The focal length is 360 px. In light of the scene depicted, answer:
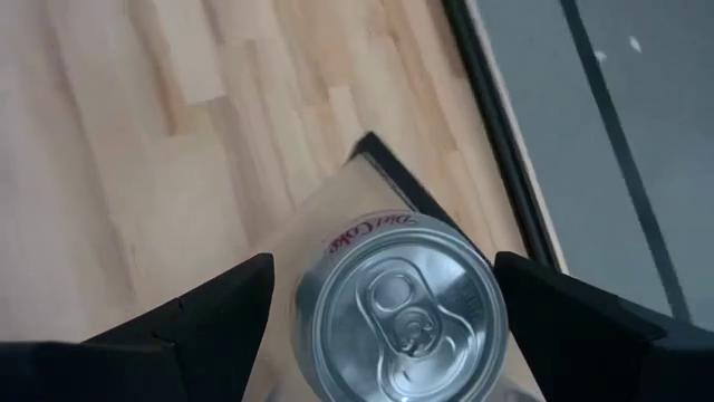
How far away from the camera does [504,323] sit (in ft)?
0.300

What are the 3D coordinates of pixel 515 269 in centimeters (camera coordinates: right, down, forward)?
(4.3, 1.7, 9.5)

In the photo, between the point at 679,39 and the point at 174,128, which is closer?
the point at 174,128

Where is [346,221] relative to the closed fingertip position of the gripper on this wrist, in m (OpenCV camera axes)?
(-0.015, -0.008, 0.108)

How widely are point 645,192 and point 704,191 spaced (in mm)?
281

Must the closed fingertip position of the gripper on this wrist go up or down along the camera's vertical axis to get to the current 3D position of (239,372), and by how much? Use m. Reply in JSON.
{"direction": "down", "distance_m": 0.021}

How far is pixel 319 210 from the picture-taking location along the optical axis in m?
0.215

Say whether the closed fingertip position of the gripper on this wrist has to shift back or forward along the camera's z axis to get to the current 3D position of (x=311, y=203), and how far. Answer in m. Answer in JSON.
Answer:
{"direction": "forward", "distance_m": 0.106}

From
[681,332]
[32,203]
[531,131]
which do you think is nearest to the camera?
[681,332]

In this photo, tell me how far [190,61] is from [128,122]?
0.083 m

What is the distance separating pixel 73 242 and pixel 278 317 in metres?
0.246

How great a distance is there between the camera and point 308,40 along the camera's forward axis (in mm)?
377

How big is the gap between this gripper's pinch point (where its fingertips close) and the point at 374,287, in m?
0.021

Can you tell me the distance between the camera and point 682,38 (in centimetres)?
152.4

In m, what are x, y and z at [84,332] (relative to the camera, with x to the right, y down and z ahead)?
(-0.242, 0.115, 0.321)

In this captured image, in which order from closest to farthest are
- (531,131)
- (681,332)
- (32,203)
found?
(681,332) < (32,203) < (531,131)

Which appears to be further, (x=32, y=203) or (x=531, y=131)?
(x=531, y=131)

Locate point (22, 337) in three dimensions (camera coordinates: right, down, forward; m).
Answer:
(-0.289, 0.117, 0.314)

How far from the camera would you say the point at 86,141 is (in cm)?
33.6

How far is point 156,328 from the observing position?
0.062 metres

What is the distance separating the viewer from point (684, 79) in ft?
4.938

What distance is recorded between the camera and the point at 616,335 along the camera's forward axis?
0.064m

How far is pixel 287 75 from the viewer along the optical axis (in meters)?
0.370

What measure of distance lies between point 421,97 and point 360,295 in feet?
1.114

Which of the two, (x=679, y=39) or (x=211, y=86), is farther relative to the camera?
(x=679, y=39)

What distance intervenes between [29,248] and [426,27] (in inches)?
17.60

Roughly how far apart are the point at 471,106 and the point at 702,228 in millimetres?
1673
